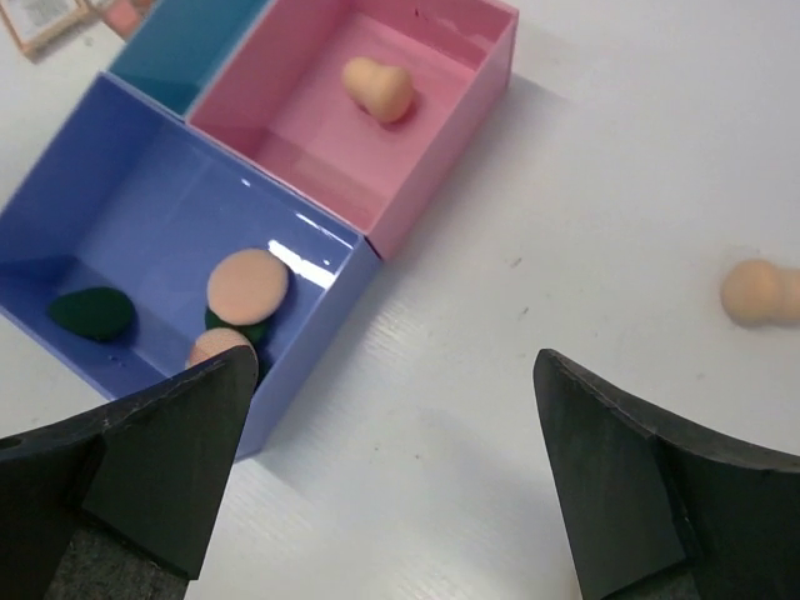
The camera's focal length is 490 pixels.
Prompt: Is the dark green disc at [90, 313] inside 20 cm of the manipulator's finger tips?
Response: no

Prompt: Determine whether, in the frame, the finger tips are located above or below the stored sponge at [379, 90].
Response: below

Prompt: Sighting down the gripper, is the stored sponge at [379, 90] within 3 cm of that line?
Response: no

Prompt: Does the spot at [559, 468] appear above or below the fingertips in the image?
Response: below

